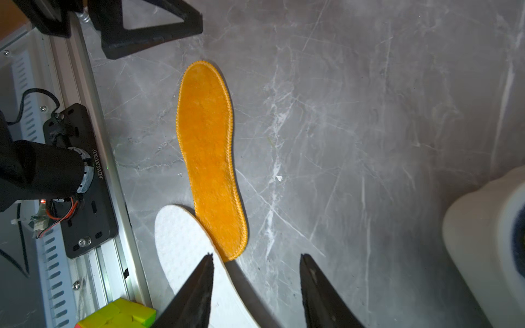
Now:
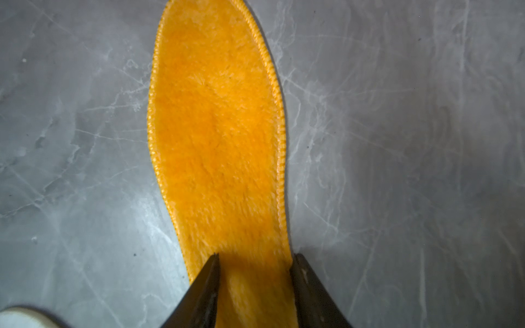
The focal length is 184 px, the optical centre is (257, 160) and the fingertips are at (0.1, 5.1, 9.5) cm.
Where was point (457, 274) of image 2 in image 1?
[380, 188]
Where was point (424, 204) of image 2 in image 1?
[364, 155]
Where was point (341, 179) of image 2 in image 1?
[322, 144]
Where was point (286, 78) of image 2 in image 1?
[295, 99]
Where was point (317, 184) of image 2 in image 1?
[311, 147]
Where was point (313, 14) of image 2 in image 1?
[309, 68]
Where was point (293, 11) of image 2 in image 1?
[299, 67]
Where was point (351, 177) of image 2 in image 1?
[327, 143]
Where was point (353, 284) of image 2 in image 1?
[329, 193]
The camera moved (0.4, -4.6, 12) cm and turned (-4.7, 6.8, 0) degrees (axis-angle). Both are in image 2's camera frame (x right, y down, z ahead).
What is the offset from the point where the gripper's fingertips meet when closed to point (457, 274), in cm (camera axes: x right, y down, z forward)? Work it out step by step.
Match in image 1: (380, 188)
Lens distortion: small
Corrected for the turn = (380, 188) rotated by (4.7, -6.8, 0) degrees = (350, 171)
Disparity in x = 350 - 457 = -107 px
Pixels from centre = 350 - 257 = 93 px
Depth = (focal length * move right - pixels from centre * move ahead) / disparity = (184 * 0.4 - 93 * 12) / (-107) = (73.6 - 1116) / (-107) = -1042.4 / (-107) = 9.7 cm
Right of the camera: about 10.6 cm
Down from the camera: about 5.6 cm
Offset = (right, down, depth) - fingertips = (10.6, 5.6, 9.7) - (0.1, 5.1, 9.5) = (10.5, 0.5, 0.2) cm
If I closed now, would that point be between the fingertips? no
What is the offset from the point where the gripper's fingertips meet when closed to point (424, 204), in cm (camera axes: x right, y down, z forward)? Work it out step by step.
Match in image 1: (364, 155)
Lens distortion: small
Corrected for the turn = (364, 155) rotated by (4.7, -6.8, 0) degrees = (337, 141)
Disparity in x = 337 - 424 = -87 px
Pixels from centre = 337 - 257 = 80 px
Depth = (focal length * move right - pixels from centre * move ahead) / disparity = (184 * 0.4 - 80 * 12) / (-87) = (73.6 - 960) / (-87) = -886.4 / (-87) = 10.2 cm
Right of the camera: about 9.3 cm
Down from the camera: about 2.2 cm
Offset = (right, down, depth) - fingertips = (9.3, 2.2, 10.2) - (0.1, 5.1, 9.5) = (9.2, -2.9, 0.7) cm
If I closed now, would that point be between the fingertips? no
